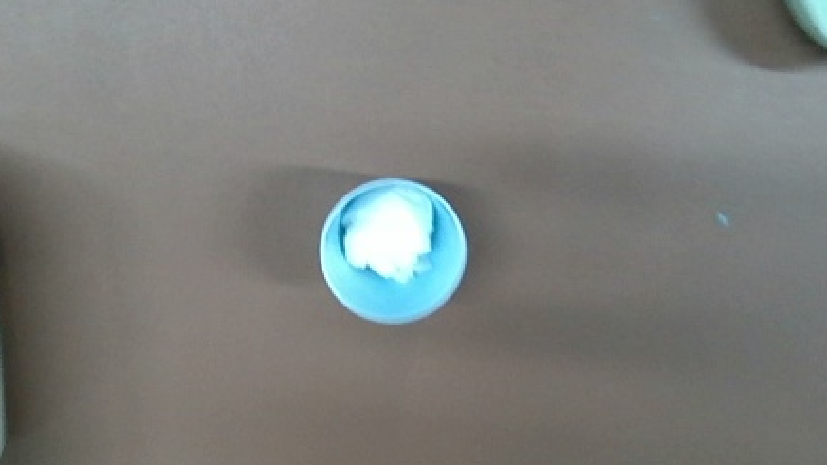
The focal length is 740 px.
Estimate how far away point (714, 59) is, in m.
0.440
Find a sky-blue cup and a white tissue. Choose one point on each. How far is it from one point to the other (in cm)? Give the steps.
Sky-blue cup: pixel (384, 300), depth ≈ 43.0 cm
White tissue: pixel (387, 224), depth ≈ 43.3 cm
Difference in the image plane ≈ 4.4 cm
Depth difference = 43.3 - 43.0 = 0.3 cm
Total distance = sqrt(difference in the image plane^2 + depth difference^2) = sqrt(4.4^2 + 0.3^2) = 4.4 cm
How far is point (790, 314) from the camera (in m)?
0.480
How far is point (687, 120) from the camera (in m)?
0.450
